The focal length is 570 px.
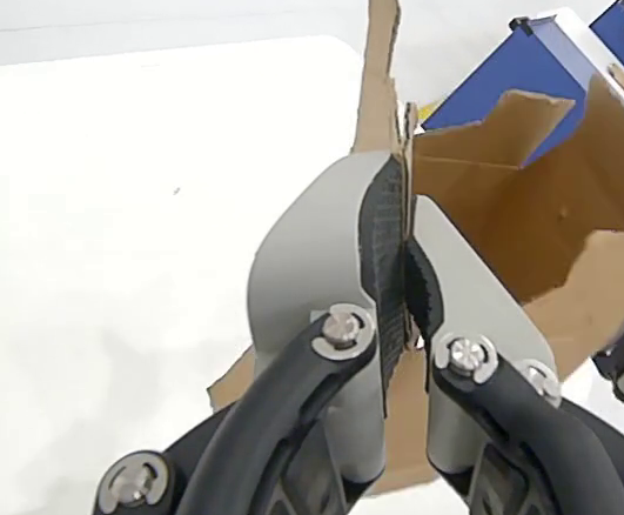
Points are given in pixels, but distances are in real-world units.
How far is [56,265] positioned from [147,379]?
0.097 metres

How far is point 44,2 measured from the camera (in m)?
1.512

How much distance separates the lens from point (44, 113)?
0.456 metres

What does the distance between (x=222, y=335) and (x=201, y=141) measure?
0.634 ft

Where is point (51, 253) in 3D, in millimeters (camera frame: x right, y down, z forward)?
(-172, -3, 400)

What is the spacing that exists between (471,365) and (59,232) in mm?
384

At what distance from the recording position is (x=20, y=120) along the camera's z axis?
44.0cm

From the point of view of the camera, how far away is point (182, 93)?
1.820 feet

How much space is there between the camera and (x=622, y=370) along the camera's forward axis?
239 mm

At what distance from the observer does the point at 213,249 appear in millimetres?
477

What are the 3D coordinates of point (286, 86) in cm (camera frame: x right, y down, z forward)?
(-3.1, -20.0, 65.9)

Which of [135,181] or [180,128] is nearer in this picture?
[135,181]

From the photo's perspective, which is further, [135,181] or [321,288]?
[135,181]

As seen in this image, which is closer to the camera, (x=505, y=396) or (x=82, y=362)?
(x=505, y=396)

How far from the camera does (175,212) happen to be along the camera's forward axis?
47.6 cm

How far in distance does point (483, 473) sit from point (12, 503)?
0.308 metres

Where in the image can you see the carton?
(544, 215)

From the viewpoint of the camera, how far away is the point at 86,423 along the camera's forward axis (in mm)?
358
